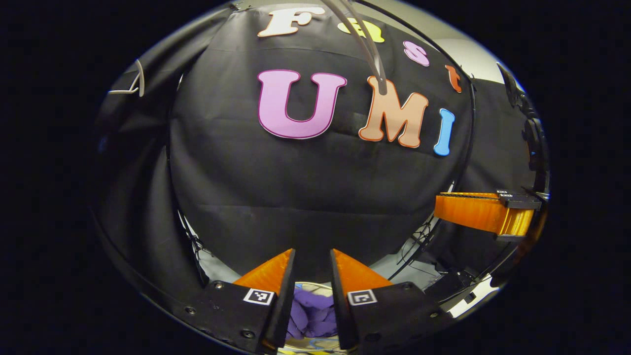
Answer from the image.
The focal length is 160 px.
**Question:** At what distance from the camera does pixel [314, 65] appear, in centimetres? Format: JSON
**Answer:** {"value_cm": 40.6}

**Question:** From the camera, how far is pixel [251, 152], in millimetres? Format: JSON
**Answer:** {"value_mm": 476}

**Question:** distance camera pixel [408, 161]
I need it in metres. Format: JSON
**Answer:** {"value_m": 0.599}

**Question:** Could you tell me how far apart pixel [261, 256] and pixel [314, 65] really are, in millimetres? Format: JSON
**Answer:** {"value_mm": 949}

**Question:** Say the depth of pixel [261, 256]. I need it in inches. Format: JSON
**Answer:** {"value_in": 26.2}

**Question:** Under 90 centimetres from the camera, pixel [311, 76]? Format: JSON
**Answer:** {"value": true}

